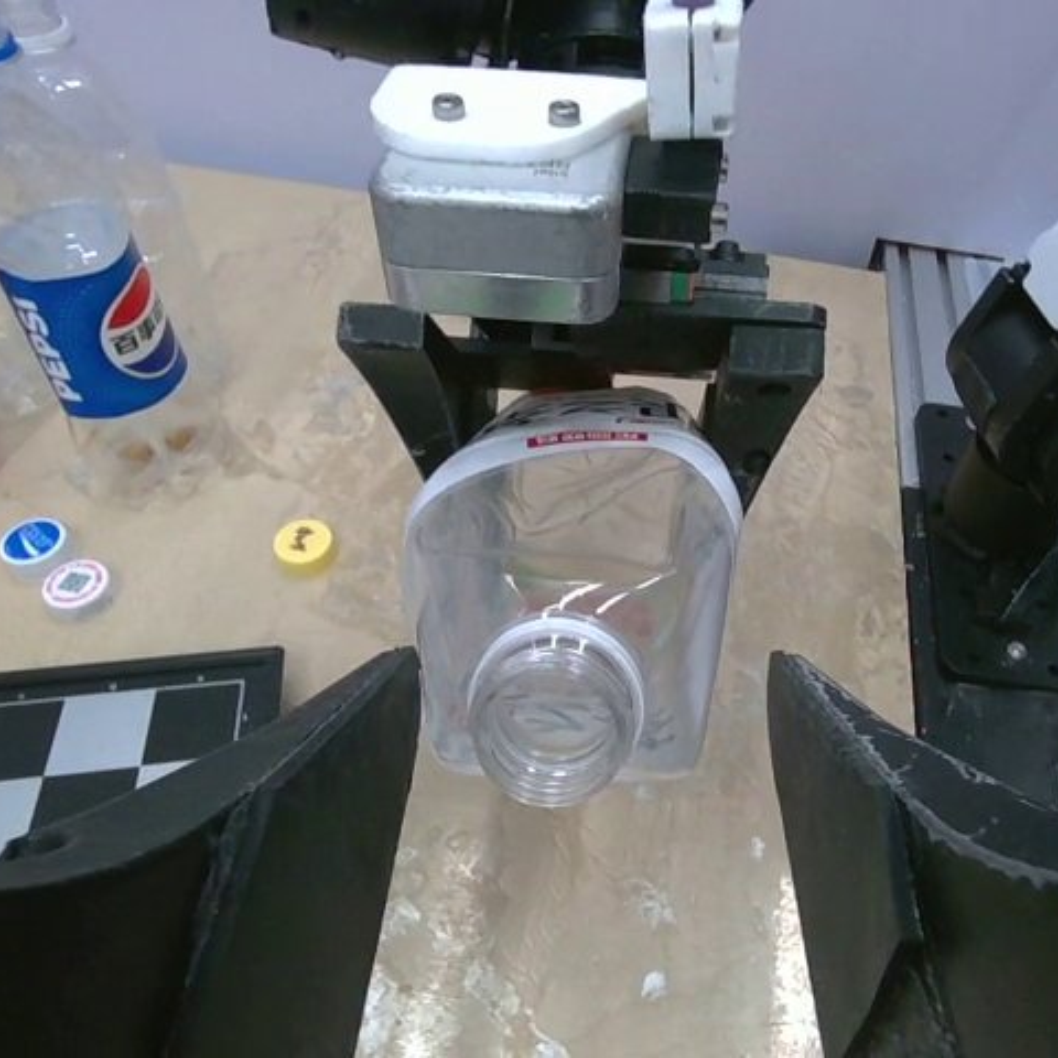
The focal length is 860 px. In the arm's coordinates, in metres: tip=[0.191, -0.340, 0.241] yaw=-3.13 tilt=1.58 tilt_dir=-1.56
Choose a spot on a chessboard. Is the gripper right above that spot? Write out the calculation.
Chessboard: pixel (23, 750)
Spot straight below the gripper: (590, 687)
Offset right in the image ≈ -0.228 m
Offset up in the image ≈ 0.086 m, after correcting for the viewing angle (in raw pixels, the point is below the landing spot)
Image right, in the arm's axes = (cos(yaw), sin(yaw)) = (cos(-3.13), sin(-3.13)) = (-1.000, -0.012)
Image up, in the arm's axes = (-sin(yaw), cos(yaw)) = (0.012, -1.000)
Move = offset right × image right + offset up × image up = -0.228 × (-1.000, -0.012) + 0.086 × (0.012, -1.000) = (0.229, -0.083) m
Target = tip + move = (0.191, -0.340) + (0.229, -0.083) = (0.420, -0.423) m
Length of the move = √(0.229² + (-0.083)²) = 0.244 m
Lined up (within 0.02 m)? 0.244 ≥ 0.02, so no
